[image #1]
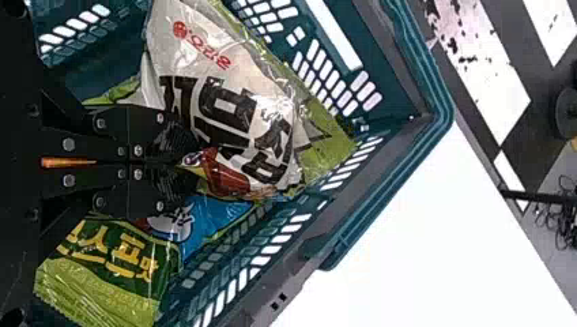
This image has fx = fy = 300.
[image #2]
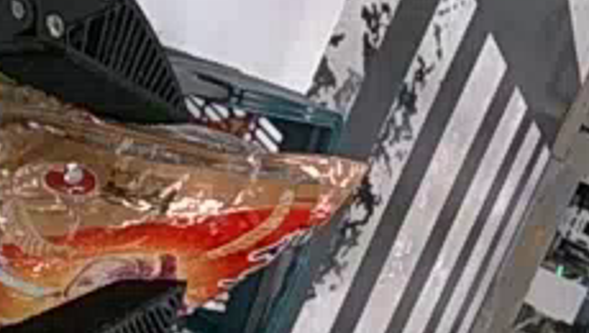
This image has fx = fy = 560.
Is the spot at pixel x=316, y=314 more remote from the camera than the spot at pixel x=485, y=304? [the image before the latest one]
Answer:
nope
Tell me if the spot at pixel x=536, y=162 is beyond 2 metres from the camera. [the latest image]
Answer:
yep
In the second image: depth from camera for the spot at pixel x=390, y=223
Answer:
2.94 metres
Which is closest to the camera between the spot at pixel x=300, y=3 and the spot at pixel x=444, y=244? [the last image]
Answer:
the spot at pixel x=300, y=3
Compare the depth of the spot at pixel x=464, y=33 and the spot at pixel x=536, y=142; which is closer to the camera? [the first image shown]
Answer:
the spot at pixel x=464, y=33
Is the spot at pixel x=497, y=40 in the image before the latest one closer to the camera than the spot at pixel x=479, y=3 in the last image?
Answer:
yep
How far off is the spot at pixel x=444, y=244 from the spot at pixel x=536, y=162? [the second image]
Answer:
2.09 metres
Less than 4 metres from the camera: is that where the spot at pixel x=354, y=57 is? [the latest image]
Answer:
yep
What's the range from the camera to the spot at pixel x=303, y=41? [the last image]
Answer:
0.56 metres
